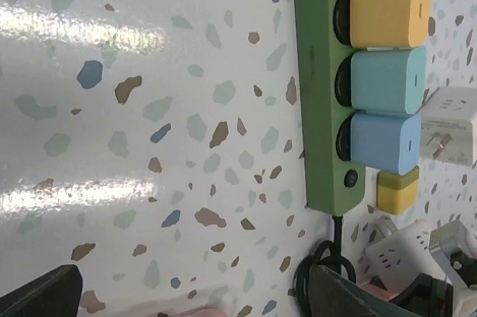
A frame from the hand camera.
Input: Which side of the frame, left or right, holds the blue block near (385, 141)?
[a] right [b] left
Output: a
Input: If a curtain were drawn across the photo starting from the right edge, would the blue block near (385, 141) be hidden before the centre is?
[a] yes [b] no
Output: a
